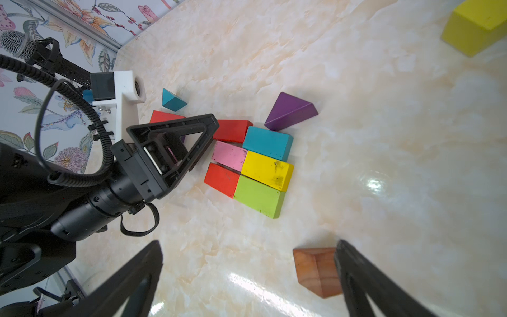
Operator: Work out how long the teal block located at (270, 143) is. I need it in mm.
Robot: 61 mm.
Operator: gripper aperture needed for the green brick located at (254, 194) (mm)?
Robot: 30 mm.
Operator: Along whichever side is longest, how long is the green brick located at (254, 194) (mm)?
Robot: 61 mm.
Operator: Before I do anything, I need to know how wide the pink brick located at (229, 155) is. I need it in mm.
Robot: 29 mm.
